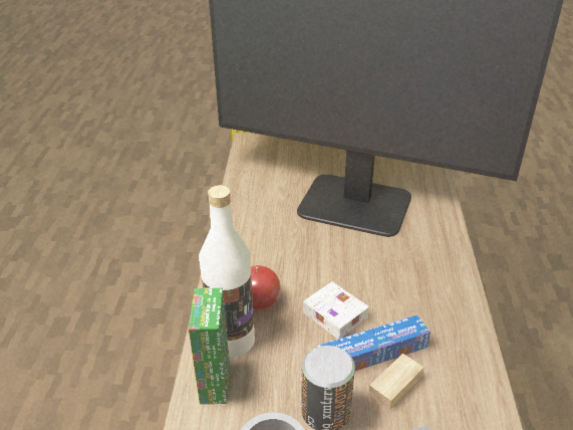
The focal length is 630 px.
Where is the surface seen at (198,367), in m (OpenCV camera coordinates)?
(-0.126, 0.217, 0.899)

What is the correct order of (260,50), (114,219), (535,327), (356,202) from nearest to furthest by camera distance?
(260,50) → (356,202) → (535,327) → (114,219)

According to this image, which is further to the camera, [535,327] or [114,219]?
[114,219]

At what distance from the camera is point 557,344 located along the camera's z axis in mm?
2037

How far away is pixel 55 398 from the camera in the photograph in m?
1.888

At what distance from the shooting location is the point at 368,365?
1003mm

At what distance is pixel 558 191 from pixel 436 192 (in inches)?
62.48

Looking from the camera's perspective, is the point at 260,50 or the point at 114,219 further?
the point at 114,219

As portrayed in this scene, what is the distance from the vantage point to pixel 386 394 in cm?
93.5

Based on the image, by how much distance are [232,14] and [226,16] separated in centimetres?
1.4

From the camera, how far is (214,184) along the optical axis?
2793mm

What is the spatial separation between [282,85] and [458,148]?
1.184ft

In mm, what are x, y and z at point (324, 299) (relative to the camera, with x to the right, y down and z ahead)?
(66, 147, 1088)

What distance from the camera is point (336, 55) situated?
1170 mm

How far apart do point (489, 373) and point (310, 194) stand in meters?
0.553

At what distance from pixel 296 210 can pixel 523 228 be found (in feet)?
4.939

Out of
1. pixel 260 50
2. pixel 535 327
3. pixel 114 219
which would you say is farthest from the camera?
pixel 114 219

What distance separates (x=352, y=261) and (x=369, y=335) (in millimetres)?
227

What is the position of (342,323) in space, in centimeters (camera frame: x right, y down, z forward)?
(9.3, 17.9, 104.4)

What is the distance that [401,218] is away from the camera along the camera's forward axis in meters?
1.303

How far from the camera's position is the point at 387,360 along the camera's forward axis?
101.4 centimetres

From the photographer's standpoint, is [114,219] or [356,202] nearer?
[356,202]

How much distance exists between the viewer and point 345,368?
34.10 inches
